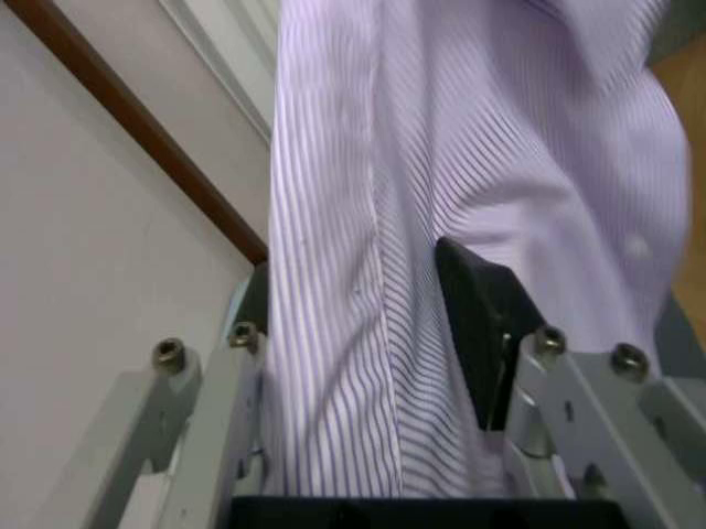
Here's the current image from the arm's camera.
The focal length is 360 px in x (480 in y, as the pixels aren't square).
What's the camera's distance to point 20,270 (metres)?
It's 0.456 metres away.
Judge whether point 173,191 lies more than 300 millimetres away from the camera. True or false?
True.
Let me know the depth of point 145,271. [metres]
Close to 0.614 metres.
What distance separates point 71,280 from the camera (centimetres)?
Looks like 50.7 centimetres.
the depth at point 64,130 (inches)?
Depth: 22.0 inches.
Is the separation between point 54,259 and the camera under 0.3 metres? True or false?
False.
